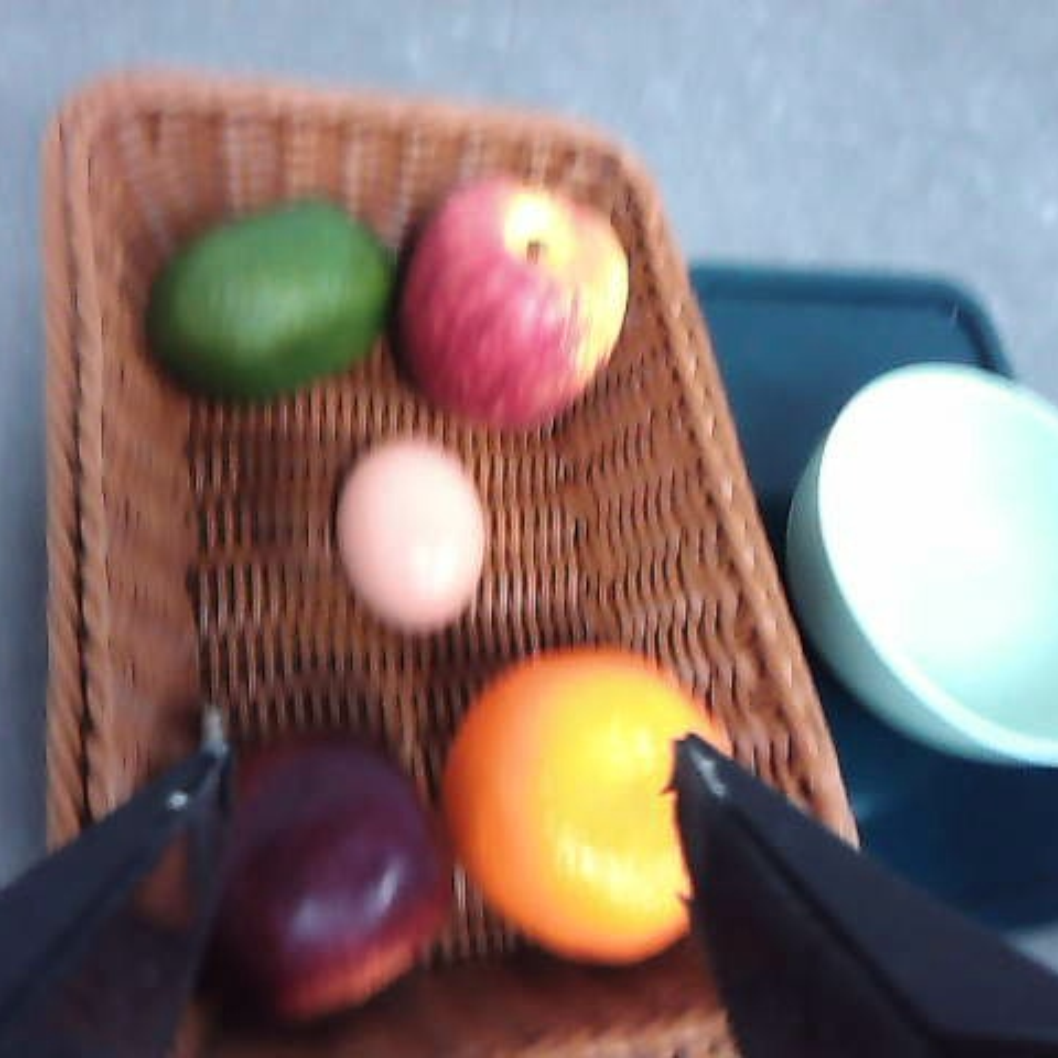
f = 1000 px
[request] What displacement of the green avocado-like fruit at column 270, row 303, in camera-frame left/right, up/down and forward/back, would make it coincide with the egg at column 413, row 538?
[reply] Right 4.1 cm / down 6.7 cm / back 0.2 cm.
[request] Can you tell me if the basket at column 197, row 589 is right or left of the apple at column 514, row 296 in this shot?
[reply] Left.
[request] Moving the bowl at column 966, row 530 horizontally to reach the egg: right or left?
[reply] Left.
